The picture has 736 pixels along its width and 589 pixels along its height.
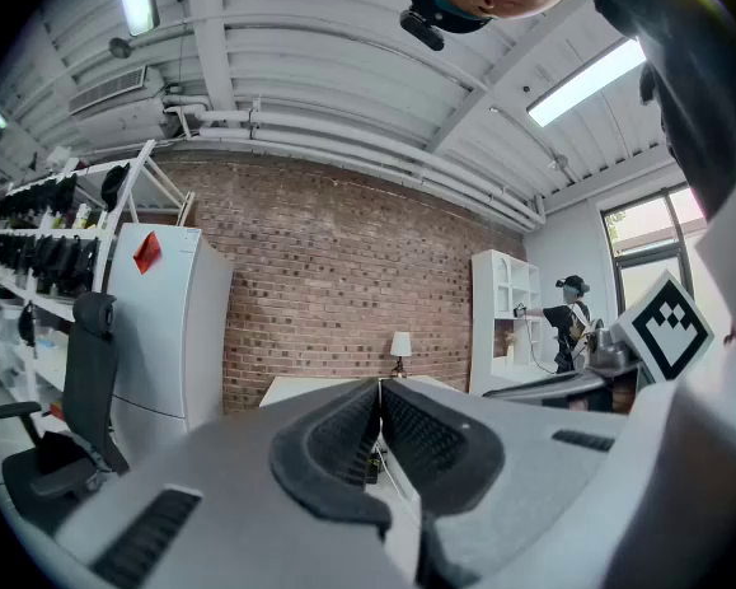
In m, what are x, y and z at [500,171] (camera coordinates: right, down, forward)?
(1.531, -1.449, 1.699)

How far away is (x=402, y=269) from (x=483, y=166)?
159.4 centimetres

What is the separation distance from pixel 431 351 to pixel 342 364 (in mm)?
800

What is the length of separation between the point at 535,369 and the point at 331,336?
2.00 meters

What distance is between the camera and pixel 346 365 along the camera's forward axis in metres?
1.41

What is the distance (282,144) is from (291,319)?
1.36m

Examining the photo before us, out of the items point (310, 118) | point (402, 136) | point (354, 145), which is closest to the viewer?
point (310, 118)

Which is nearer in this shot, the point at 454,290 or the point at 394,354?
the point at 394,354

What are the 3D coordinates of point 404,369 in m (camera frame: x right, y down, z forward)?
(0.306, 0.639, 1.544)

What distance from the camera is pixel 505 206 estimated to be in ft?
5.84

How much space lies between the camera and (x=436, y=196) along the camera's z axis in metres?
1.84

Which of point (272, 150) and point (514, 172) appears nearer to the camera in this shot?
point (272, 150)

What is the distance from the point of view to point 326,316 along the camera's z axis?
4.589ft

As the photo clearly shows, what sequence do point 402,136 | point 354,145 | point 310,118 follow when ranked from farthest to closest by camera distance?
1. point 402,136
2. point 354,145
3. point 310,118

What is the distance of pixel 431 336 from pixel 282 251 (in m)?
1.42

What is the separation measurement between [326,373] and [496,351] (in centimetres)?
177.5

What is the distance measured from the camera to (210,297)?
34.91 inches

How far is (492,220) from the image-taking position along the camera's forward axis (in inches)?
83.44

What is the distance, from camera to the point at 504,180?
1.82 meters

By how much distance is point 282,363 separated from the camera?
1270 mm

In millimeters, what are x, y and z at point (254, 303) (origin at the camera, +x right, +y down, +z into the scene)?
(-795, 66, 1252)

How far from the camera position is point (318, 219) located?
4.734 feet

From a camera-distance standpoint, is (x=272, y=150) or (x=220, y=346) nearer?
(x=220, y=346)
